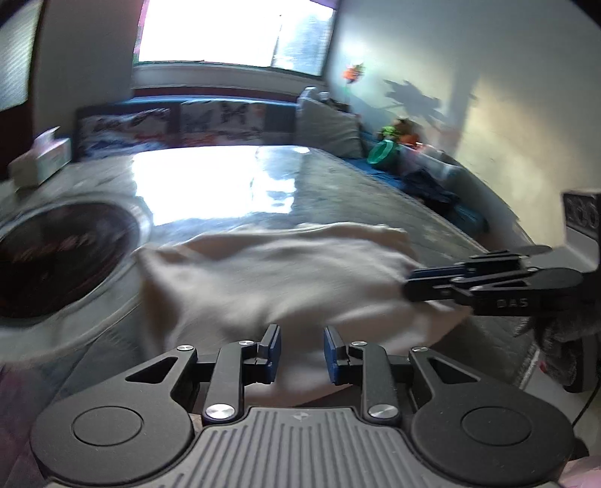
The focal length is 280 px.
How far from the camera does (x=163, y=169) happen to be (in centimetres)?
42.2

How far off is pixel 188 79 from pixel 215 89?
0.310 m

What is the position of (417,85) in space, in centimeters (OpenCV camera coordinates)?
(93.9, -146.7, 182.5)

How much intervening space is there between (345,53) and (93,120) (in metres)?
2.445

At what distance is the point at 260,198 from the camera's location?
380 millimetres

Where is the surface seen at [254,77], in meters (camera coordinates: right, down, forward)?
(-0.462, -1.792, 2.240)

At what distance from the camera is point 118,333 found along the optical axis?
0.161 m

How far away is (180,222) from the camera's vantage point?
0.964 feet

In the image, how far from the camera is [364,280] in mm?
215

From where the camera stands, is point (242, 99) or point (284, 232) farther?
point (242, 99)

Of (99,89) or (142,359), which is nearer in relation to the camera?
(142,359)

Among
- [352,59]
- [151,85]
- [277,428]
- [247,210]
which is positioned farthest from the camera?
[352,59]

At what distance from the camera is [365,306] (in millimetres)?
198

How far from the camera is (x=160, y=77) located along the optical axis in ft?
5.864

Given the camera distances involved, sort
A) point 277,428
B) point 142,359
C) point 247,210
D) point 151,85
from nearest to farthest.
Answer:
point 277,428 → point 142,359 → point 247,210 → point 151,85

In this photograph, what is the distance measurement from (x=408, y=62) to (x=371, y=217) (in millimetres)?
2297

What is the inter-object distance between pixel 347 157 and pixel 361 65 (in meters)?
0.949

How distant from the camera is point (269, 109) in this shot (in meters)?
1.824

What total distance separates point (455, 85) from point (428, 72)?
0.273 metres

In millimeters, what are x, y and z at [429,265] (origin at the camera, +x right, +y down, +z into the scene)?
(155, 1, 320)

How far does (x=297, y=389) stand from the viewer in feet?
0.481

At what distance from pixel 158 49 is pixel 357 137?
199.2 centimetres

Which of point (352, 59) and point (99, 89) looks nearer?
point (99, 89)
